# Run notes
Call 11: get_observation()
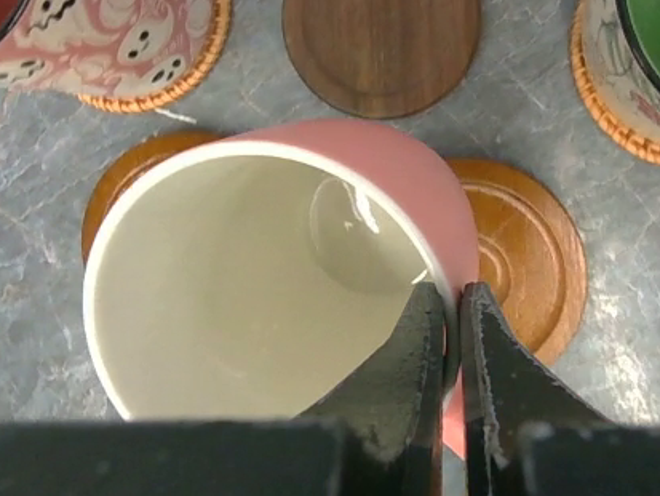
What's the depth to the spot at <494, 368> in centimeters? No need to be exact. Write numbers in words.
nine centimetres

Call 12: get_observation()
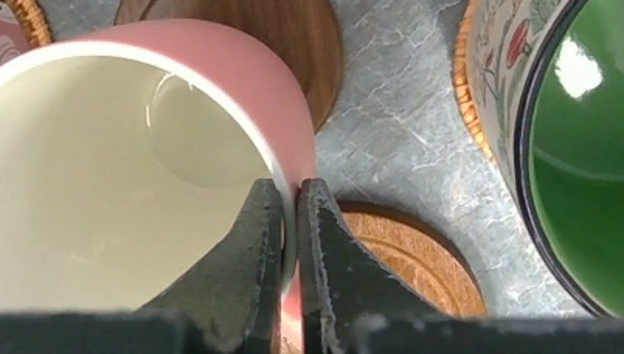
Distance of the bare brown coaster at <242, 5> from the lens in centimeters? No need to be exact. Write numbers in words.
twenty-four centimetres

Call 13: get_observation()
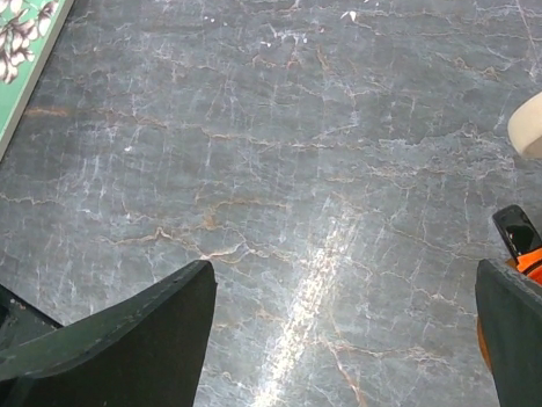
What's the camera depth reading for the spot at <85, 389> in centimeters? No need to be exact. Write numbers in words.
eight centimetres

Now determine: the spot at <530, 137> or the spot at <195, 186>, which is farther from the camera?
the spot at <195, 186>

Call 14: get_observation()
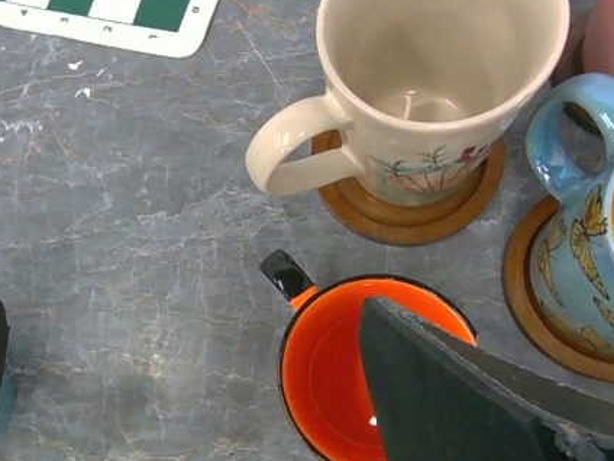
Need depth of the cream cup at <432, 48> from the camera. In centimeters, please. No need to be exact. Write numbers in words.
thirty-four centimetres

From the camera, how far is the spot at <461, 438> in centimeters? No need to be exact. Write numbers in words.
ten centimetres

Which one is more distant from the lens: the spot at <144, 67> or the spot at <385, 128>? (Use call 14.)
the spot at <144, 67>

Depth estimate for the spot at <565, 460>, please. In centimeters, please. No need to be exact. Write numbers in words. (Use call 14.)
eight centimetres

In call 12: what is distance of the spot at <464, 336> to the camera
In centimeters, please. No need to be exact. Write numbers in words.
three centimetres

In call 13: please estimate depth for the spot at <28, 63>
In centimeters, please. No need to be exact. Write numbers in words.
fifty-one centimetres

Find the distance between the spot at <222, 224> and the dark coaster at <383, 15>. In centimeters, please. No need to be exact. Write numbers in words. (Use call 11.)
sixteen centimetres

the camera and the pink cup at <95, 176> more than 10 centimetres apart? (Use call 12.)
yes

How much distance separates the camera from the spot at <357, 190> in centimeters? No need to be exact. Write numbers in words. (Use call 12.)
twenty-seven centimetres

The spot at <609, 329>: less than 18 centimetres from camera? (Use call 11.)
no

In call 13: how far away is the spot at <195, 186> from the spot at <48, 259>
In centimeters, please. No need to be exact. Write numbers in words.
sixteen centimetres

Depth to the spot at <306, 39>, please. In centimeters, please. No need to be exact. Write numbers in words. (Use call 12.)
twenty-four centimetres

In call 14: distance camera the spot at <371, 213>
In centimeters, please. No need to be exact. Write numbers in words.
thirty-eight centimetres

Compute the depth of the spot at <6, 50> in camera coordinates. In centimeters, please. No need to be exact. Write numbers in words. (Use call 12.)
twenty-four centimetres

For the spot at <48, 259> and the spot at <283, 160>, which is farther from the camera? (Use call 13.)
the spot at <48, 259>

